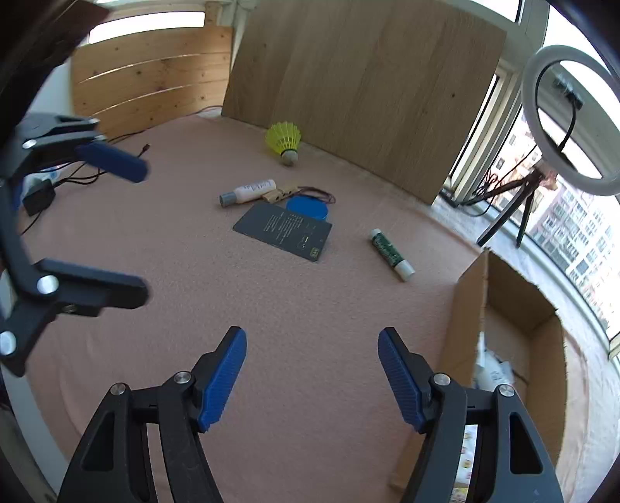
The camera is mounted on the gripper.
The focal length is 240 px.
Query: In terms of distance to the camera, which is greater: the spot at column 453, row 395 or the spot at column 319, row 320?
Result: the spot at column 319, row 320
Query: Pick the farther one: the spot at column 228, row 135 or the spot at column 462, row 322.
Result: the spot at column 228, row 135
Query: From this vantage point, how far off is the spot at column 493, row 298?
Result: 247 mm
Query: Which is farther out, the spot at column 236, row 163 or the spot at column 216, row 128?
Result: the spot at column 216, row 128
